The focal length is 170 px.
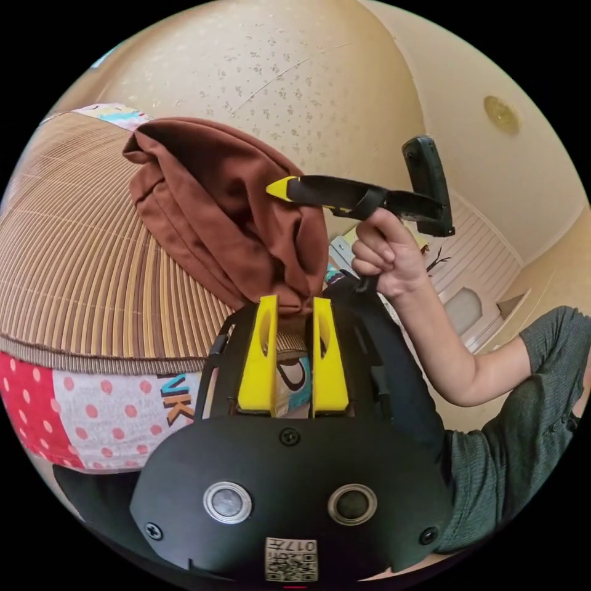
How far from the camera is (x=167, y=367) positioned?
122 millimetres

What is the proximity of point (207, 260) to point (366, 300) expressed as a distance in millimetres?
283

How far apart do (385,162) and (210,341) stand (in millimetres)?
2985

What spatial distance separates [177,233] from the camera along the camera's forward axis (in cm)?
19.7

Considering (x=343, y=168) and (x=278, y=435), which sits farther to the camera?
(x=343, y=168)

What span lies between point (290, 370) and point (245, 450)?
233mm

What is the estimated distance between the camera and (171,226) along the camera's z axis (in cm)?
19.4

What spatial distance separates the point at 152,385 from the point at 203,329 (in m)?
0.087

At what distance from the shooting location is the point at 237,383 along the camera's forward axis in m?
0.068

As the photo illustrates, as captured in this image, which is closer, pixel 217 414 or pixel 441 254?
pixel 217 414

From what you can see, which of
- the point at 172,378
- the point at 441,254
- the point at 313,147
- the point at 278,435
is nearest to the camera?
the point at 278,435

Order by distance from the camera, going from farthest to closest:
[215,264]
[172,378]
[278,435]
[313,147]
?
1. [313,147]
2. [215,264]
3. [172,378]
4. [278,435]

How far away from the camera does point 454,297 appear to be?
2158mm

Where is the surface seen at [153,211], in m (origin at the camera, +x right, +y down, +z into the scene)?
(-0.212, -0.132, 0.182)

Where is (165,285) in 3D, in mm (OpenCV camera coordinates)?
(-158, -19, 172)

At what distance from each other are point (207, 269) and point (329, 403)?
0.224 metres

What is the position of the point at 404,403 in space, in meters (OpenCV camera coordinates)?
(0.185, 0.177, 0.237)

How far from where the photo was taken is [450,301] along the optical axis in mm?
2180

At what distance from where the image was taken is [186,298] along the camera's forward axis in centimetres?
18.8

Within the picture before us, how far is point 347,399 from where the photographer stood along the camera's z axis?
2.46 inches

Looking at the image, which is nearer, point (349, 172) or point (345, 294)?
point (345, 294)

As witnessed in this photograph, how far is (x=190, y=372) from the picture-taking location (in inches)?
5.49

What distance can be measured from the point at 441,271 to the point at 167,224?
11.105 ft
